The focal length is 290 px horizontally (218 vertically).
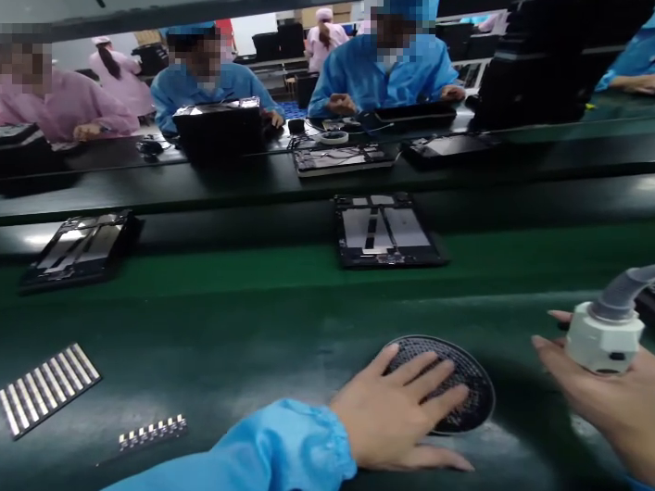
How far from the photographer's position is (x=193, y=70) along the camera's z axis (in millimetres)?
860

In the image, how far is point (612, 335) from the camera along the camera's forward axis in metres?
0.215

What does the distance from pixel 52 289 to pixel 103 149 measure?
3.693 ft

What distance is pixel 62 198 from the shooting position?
75.1 cm

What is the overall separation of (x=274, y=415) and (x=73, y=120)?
60.40 inches

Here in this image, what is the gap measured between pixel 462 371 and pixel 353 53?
1.279 meters

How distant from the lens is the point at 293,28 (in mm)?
2929

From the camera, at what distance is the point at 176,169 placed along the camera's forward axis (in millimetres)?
958

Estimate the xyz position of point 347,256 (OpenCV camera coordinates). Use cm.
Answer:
(2.8, 2.1, 47.6)

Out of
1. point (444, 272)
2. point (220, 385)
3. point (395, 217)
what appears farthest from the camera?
point (395, 217)

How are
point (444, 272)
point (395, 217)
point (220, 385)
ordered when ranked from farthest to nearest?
1. point (395, 217)
2. point (444, 272)
3. point (220, 385)

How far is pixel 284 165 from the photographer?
892 millimetres

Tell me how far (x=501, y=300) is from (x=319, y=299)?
0.807 ft

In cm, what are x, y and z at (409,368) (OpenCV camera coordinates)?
(8.4, 17.2, 33.5)

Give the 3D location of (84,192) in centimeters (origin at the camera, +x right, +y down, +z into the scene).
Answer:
(-77.8, -22.4, 81.0)

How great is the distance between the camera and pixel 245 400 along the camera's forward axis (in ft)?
1.093

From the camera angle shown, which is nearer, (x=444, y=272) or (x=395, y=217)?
(x=444, y=272)

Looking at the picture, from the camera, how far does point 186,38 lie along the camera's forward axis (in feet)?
2.376

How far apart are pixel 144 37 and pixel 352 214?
19.120ft

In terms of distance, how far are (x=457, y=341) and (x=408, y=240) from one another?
20.3 cm

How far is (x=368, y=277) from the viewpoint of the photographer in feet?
1.541
